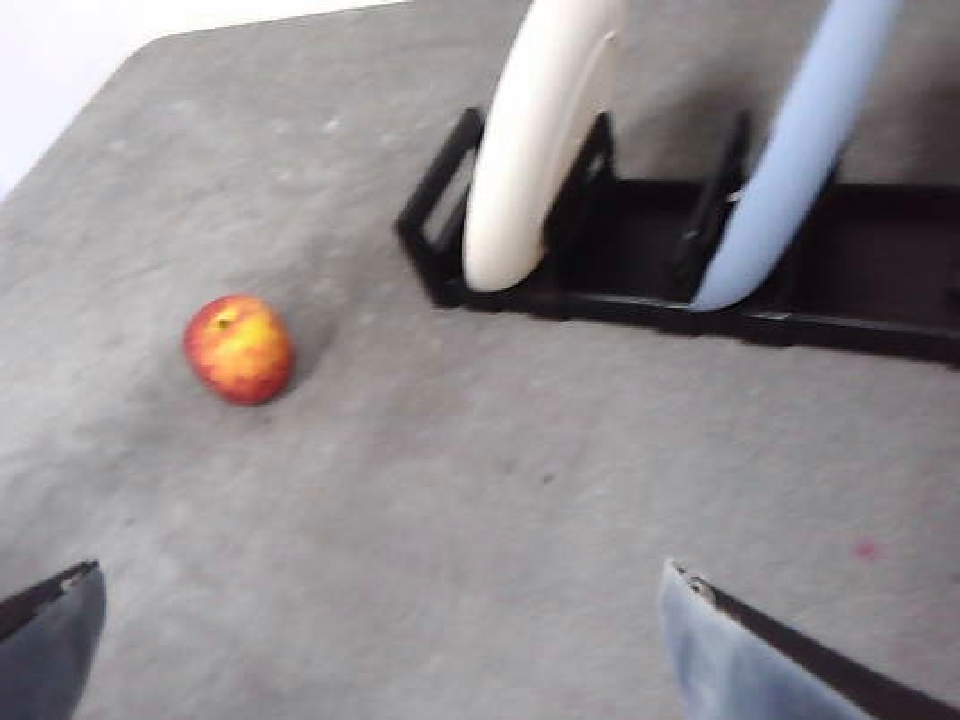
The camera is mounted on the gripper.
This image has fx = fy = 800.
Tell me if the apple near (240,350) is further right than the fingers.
no

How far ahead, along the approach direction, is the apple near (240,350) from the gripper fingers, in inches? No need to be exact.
approximately 16 in

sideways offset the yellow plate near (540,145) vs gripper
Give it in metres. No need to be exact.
0.07 m to the right

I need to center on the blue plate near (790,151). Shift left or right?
right

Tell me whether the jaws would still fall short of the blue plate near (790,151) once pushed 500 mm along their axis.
no

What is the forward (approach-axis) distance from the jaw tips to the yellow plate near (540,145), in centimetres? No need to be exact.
approximately 32 cm

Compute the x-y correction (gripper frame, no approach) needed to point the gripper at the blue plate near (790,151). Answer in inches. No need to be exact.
6 in to the right; 2 in up

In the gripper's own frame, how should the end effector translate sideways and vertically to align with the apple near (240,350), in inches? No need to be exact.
4 in to the left; 3 in down

